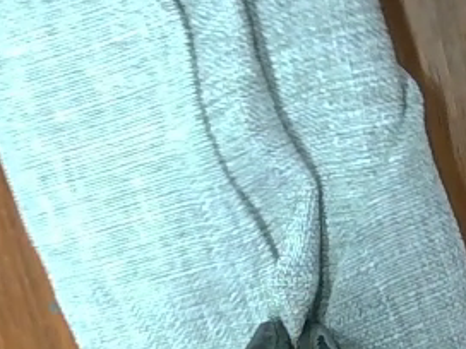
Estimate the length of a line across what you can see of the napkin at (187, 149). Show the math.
Physical span ≈ 9.3 cm
Edge pixels: (18, 205), (412, 77)
Span in pixels = √((412 − 18)² + (205 − 77)²) = 414 px
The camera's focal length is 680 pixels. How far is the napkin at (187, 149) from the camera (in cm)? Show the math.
Distance = focal length × physical span ÷ span in pixels = 680 × 9.3 ÷ 414 = 15.3 cm
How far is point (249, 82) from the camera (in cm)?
13.2
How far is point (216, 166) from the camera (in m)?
0.140
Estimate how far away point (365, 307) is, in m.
0.135
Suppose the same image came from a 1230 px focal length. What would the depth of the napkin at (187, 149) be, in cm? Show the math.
Distance = focal length × physical span ÷ span in pixels = 1230 × 9.3 ÷ 414 = 27.6 cm
